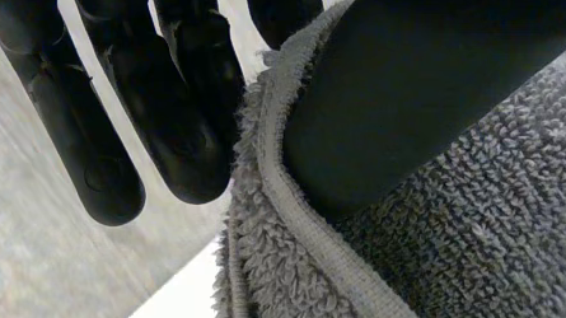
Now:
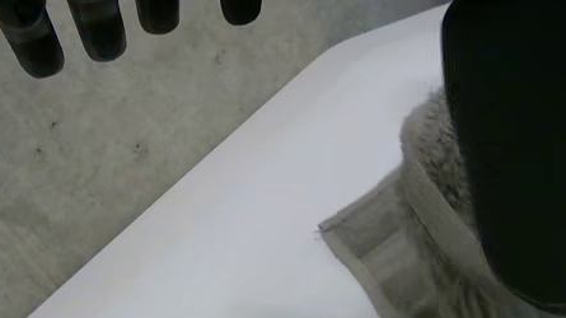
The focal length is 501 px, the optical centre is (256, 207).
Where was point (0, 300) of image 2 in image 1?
[106, 306]
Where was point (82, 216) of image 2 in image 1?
[172, 237]
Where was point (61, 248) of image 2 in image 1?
[155, 264]
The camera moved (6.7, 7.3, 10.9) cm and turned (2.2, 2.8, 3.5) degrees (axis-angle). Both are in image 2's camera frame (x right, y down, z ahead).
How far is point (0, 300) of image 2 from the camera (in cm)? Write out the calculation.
In image 1: (106, 306)
Lens distortion: small
Without the rotation = (106, 306) rotated by (-2.2, -2.8, -3.5) degrees = (85, 338)
Disparity in x = 85 - 0 = 85 px
Pixels from centre = 85 - 256 = -171 px
Depth = (focal length × move right - pixels from centre × move ahead) / disparity = (501 × 6.7 - (-171) × 10.9) / 85 = (3356.7 - (-1863.9)) / 85 = 5220.6 / 85 = 61.4 cm
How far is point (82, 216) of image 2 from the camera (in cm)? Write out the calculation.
In image 1: (172, 237)
Lens distortion: small
Without the rotation = (172, 237) rotated by (-2.2, -2.8, -3.5) degrees = (149, 263)
Disparity in x = 149 - 82 = 67 px
Pixels from centre = 149 - 256 = -107 px
Depth = (focal length × move right - pixels from centre × move ahead) / disparity = (501 × 6.7 - (-107) × 10.9) / 67 = (3356.7 - (-1166.3)) / 67 = 4523 / 67 = 67.5 cm
